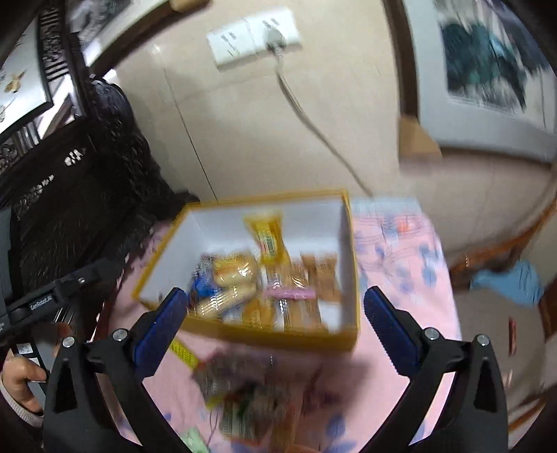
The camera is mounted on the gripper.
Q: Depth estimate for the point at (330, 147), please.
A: Approx. 42.3cm
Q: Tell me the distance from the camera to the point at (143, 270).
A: Approx. 49.1cm
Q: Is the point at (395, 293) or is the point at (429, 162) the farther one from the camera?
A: The point at (429, 162)
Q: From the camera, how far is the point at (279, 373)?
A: Approx. 25.9cm
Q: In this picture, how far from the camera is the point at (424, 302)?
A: Approx. 26.9cm
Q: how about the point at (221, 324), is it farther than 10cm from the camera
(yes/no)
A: Yes
